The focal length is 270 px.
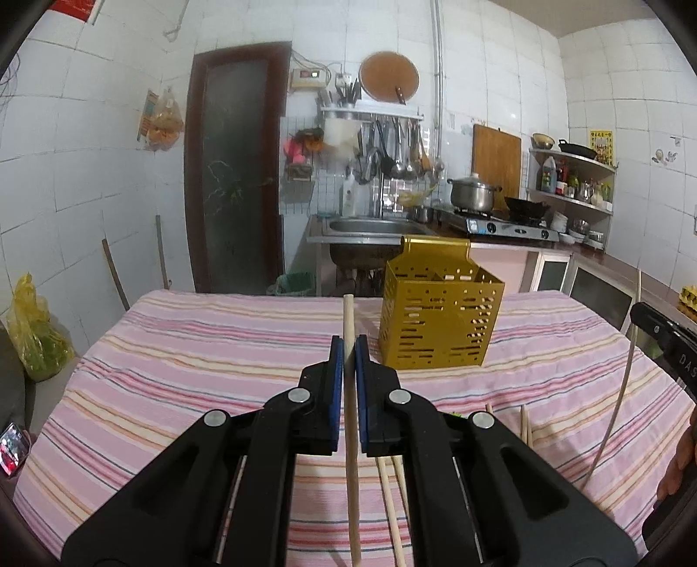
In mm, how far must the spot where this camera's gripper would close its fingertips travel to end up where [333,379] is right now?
47

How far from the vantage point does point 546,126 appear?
145.9cm

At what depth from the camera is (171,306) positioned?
441mm

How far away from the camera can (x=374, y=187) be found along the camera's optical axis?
4.907 feet

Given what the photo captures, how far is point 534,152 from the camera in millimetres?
1510

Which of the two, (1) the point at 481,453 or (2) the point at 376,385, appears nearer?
(1) the point at 481,453

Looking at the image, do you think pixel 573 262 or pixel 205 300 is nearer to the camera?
pixel 205 300

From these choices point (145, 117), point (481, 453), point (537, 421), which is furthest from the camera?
point (145, 117)

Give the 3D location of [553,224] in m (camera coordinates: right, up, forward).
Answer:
(1.576, 0.406, 1.600)

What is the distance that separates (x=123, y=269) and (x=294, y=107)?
134.7cm

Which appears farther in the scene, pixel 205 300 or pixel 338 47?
pixel 338 47

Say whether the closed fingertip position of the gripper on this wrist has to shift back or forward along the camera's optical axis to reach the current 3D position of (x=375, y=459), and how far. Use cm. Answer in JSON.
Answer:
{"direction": "forward", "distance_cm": 8.6}

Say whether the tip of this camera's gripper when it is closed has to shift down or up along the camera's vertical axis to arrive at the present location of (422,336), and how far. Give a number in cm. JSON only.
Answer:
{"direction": "down", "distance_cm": 4.1}

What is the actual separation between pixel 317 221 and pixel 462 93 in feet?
4.265

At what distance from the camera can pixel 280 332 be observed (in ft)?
1.343

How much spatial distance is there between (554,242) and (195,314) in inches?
71.82

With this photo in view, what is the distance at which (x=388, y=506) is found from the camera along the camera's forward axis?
0.543 ft

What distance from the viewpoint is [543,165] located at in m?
1.513

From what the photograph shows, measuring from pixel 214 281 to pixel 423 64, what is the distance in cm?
201.9

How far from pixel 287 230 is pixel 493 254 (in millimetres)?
1179

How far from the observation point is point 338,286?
1.407m

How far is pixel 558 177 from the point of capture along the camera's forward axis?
4.692 ft

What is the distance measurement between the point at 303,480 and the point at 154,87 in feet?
6.668

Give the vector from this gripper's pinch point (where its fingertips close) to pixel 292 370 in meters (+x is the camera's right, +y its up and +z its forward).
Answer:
(-0.072, -0.086, 0.201)

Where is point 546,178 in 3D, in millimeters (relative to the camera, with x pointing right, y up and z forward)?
(1436, 718, 1464)

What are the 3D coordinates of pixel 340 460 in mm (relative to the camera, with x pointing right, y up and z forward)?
(-8, -174, 213)

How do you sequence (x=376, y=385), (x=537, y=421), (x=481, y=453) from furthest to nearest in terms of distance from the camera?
(x=537, y=421) → (x=376, y=385) → (x=481, y=453)
